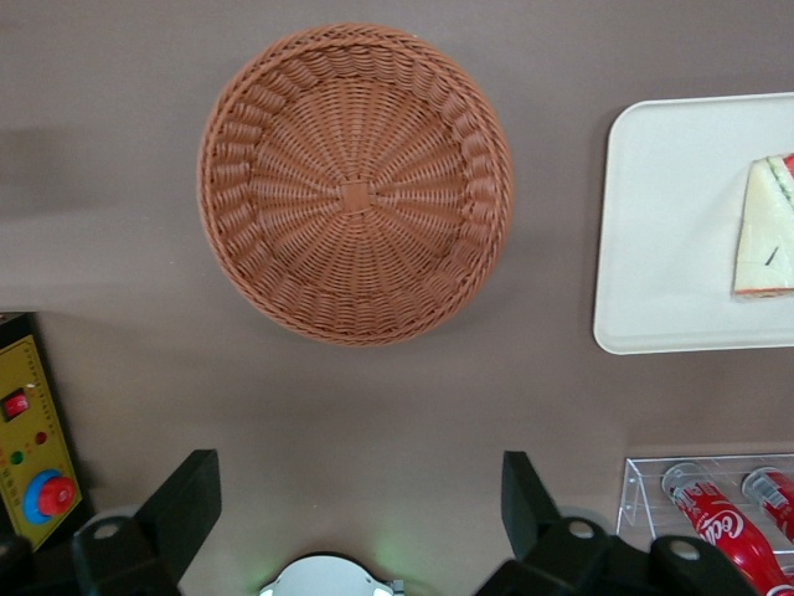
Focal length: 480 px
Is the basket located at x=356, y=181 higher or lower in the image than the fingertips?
higher
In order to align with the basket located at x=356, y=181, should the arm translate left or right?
left
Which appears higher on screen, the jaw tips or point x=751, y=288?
point x=751, y=288
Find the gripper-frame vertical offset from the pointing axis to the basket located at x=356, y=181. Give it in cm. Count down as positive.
-12.0
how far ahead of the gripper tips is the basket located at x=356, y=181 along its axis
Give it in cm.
34.0
